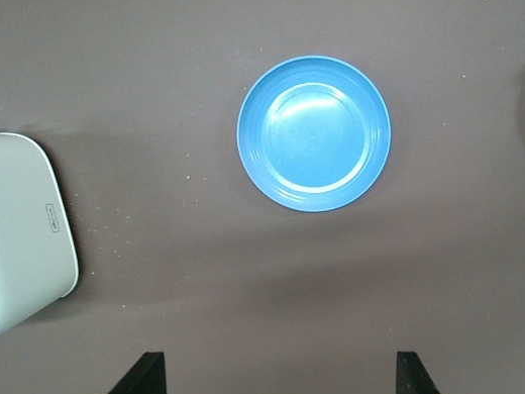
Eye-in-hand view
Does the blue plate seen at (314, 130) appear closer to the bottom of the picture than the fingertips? No.
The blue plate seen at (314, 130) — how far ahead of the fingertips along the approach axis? Still 36.7 centimeters.
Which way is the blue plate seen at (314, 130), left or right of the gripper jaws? The blue plate seen at (314, 130)? right.
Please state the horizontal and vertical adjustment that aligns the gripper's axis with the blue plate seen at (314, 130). You'd move 1.9 centimeters right and 13.7 centimeters up.
